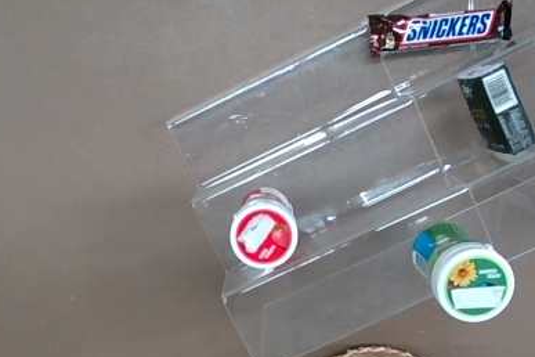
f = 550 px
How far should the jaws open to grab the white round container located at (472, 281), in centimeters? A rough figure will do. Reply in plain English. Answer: To grasp the white round container located at (472, 281), the gripper must open about 5 centimeters.
